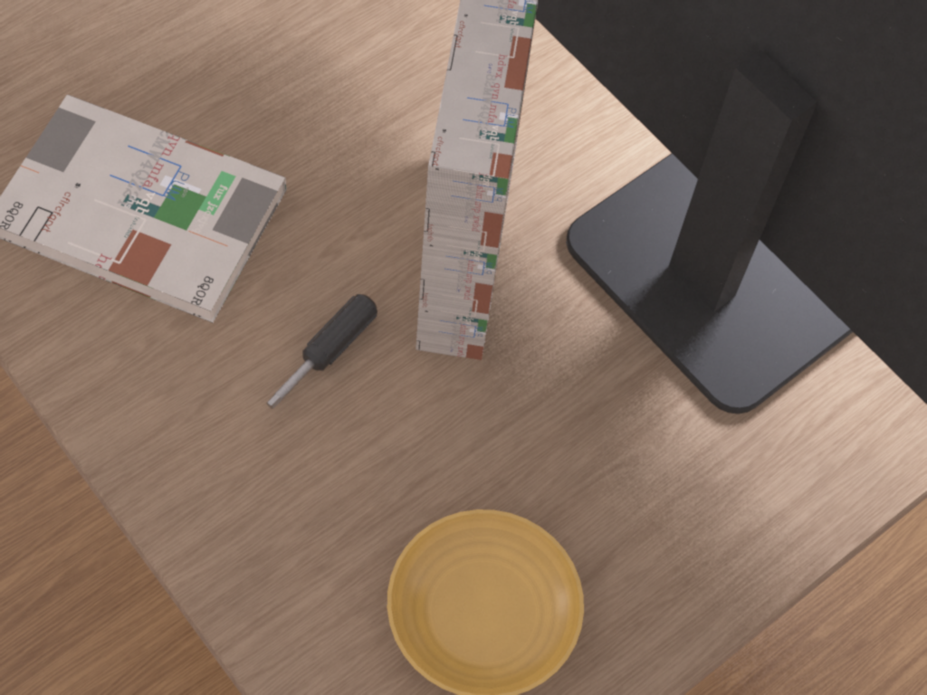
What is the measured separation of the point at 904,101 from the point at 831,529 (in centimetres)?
37.6

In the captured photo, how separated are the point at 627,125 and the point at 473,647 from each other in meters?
0.49

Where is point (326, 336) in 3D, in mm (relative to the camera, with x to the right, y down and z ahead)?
(-109, -9, 1282)

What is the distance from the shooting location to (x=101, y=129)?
4.473 ft

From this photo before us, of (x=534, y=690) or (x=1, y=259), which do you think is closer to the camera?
(x=534, y=690)

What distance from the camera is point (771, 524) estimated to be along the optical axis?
1.26 m

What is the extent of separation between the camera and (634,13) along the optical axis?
122.0 cm

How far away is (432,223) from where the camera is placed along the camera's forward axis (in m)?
1.13

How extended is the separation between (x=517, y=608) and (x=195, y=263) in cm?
38.1

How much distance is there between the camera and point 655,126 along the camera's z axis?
50.72 inches

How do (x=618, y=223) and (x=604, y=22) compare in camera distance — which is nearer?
(x=604, y=22)

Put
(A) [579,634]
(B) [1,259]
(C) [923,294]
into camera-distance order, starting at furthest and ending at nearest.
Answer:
(B) [1,259], (A) [579,634], (C) [923,294]

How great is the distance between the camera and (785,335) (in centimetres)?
132.2

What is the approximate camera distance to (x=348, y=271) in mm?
1338

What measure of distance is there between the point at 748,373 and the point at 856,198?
8.73 inches

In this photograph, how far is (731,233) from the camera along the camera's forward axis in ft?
4.05

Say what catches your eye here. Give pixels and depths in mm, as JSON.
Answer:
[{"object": "book", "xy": [138, 207], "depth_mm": 1330}, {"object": "box", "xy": [472, 173], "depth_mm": 1071}]

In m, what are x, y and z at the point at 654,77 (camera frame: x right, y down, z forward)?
(0.147, -0.208, 1.249)
